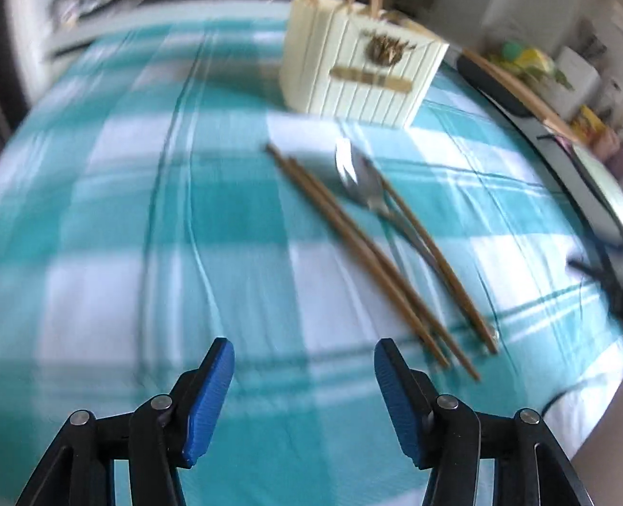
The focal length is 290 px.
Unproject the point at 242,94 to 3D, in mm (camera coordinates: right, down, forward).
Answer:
(-81, -190, 310)

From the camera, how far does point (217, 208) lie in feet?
0.686

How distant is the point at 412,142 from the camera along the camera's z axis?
1.060 feet

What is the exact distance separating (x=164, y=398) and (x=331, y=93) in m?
0.304

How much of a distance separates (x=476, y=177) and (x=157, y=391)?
38.5 cm

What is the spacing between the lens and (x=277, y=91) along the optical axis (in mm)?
327

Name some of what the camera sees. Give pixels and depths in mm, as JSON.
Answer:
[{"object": "cream utensil holder", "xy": [357, 71], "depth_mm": 259}, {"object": "desk", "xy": [89, 248], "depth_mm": 168}]

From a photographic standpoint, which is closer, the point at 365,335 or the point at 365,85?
the point at 365,335

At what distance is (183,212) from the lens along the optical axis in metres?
0.202

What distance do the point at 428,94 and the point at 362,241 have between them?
0.391 metres

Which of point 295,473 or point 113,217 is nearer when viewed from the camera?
point 295,473

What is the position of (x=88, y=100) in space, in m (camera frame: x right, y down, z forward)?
(-0.292, -0.209, 0.268)

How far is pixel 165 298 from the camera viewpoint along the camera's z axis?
0.164m

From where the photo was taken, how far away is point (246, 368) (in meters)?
0.153

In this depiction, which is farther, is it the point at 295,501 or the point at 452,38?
the point at 452,38

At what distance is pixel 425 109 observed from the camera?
392 mm

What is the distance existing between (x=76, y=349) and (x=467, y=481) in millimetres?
199

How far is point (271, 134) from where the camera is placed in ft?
0.893
